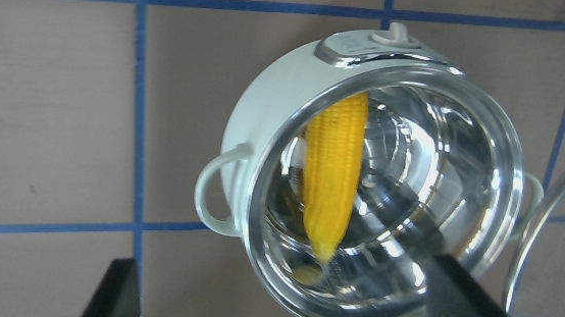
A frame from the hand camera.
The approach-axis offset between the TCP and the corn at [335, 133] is 9 inches.
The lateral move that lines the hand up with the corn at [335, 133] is 3 inches right.
